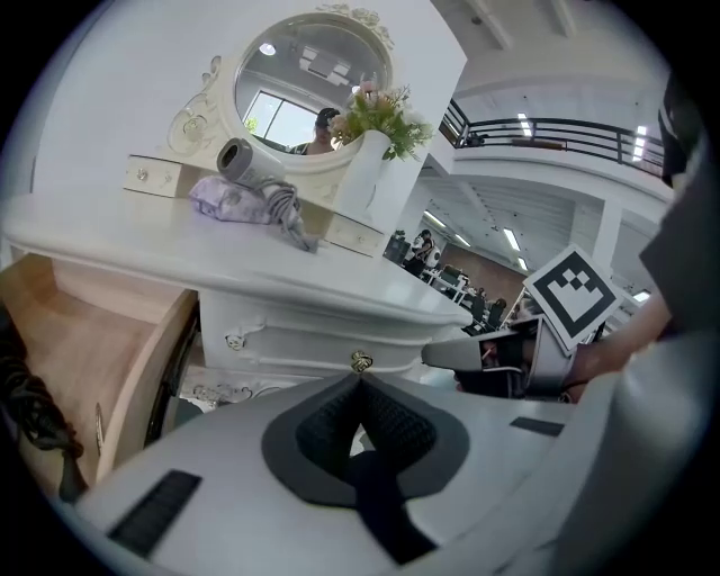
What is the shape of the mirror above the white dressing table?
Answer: The mirror has a rounded, oval shape.
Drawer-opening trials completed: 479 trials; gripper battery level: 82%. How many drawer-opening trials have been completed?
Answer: A total of 479 trials have been completed.
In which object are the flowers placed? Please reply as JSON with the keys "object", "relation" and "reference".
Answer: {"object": "flowers", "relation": "in", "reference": "white vase"}
nearer the camera? pixel (x=365, y=245) or pixel (x=248, y=386)
Answer: pixel (x=248, y=386)
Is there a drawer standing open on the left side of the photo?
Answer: Yes, there is.
